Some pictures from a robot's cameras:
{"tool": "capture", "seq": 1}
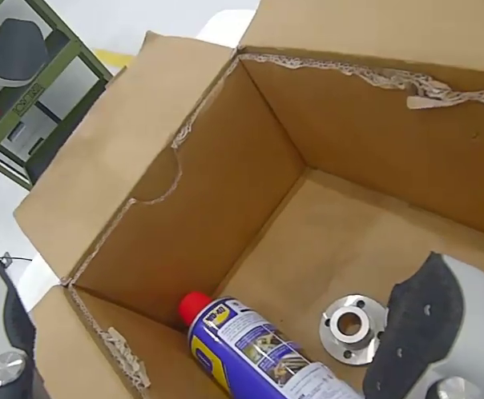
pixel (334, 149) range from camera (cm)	34.6
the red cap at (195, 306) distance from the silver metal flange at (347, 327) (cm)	13.3
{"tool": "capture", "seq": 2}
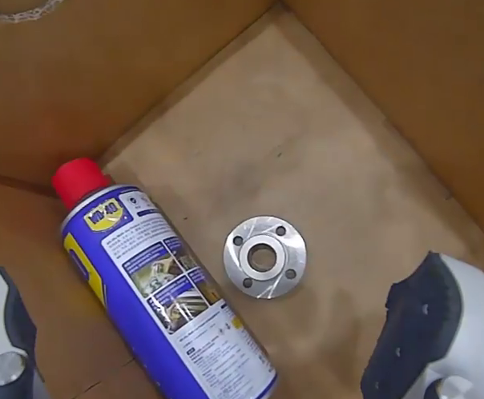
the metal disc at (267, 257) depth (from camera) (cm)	26.3
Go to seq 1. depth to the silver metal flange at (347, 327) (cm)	30.6
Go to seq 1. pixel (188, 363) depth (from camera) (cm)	29.3
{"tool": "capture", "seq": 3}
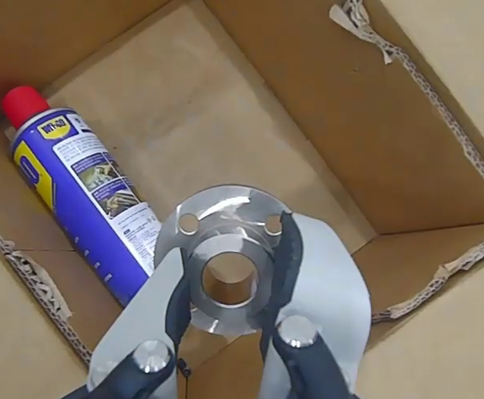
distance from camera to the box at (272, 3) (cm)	28.5
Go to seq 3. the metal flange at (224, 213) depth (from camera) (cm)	13.0
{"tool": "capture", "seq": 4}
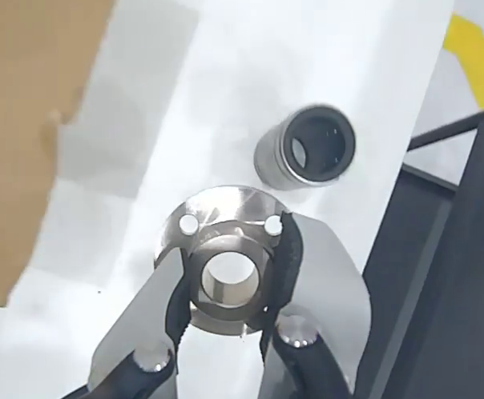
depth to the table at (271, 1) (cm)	31.7
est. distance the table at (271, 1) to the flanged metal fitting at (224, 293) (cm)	26.7
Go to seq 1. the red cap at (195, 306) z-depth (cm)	33.3
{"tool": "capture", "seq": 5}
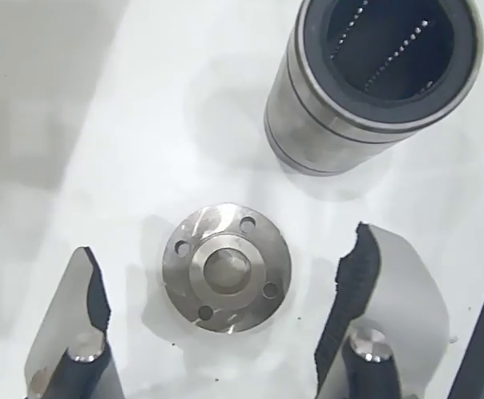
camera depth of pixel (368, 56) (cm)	14.8
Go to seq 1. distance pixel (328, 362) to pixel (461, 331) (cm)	25.6
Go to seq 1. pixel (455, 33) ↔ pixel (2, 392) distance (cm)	24.0
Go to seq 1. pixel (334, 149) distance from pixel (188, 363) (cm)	22.1
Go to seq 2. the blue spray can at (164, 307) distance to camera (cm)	20.7
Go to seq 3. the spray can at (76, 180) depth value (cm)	27.1
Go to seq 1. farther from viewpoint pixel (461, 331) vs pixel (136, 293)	pixel (136, 293)
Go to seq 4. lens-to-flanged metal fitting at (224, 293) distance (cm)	12.6
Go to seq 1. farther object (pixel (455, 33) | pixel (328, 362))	pixel (328, 362)
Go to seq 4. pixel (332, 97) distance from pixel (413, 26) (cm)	9.5
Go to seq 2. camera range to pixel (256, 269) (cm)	25.8
